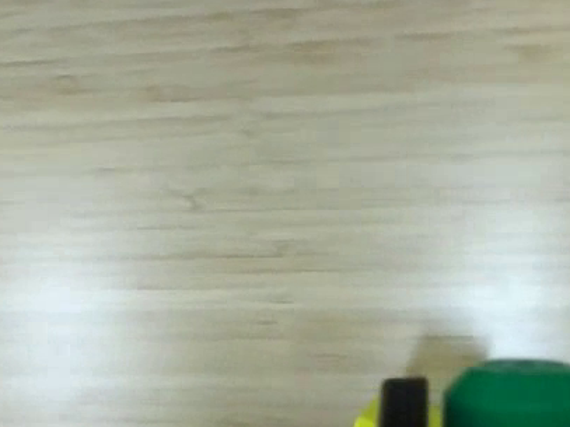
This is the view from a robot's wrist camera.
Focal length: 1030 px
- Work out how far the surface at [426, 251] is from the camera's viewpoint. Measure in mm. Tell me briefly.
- Measured from the camera, the surface at [426, 251] is 439 mm away.
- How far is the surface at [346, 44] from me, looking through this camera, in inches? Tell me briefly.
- Seen from the camera, the surface at [346, 44] lies at a depth of 17.2 in.
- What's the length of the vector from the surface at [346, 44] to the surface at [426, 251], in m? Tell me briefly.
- The distance from the surface at [346, 44] to the surface at [426, 251] is 0.093 m.
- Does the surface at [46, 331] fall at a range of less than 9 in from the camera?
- No.
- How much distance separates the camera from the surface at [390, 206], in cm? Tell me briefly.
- The distance between the lens and the surface at [390, 206] is 44.1 cm.
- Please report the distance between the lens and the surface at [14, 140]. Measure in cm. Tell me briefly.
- The z-distance from the camera to the surface at [14, 140] is 49.7 cm.
